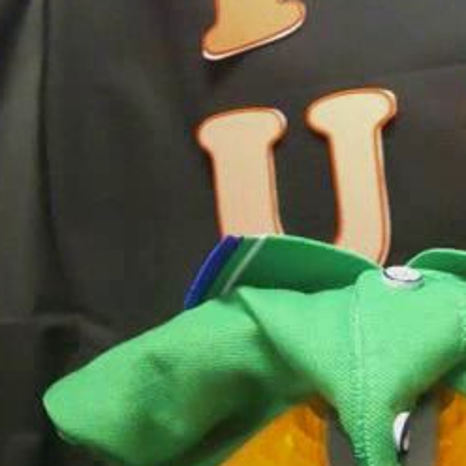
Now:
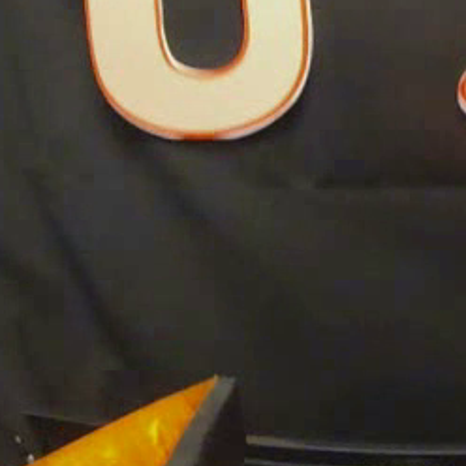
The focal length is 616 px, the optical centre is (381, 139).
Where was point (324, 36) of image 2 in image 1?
[397, 227]
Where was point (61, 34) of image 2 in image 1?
[196, 211]
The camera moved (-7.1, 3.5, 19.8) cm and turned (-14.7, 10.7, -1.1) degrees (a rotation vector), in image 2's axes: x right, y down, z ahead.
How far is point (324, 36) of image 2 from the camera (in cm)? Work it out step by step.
Same point in image 1: (397, 227)
Lens distortion: too large to triangulate
Depth by eye ≈ 59.8 cm
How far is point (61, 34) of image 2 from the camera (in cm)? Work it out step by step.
Same point in image 1: (196, 211)
Lens distortion: too large to triangulate
Depth by eye ≈ 66.7 cm
